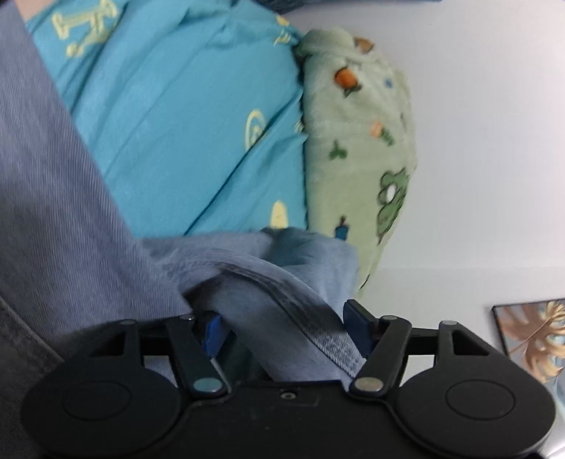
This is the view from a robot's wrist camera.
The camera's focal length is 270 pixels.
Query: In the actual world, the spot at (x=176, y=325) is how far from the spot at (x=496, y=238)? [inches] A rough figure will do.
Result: 58 in
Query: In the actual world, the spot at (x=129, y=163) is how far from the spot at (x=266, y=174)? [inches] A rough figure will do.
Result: 8 in
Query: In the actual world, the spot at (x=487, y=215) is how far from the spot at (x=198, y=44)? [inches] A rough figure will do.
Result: 53 in
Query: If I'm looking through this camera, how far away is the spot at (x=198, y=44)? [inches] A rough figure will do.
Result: 6 in
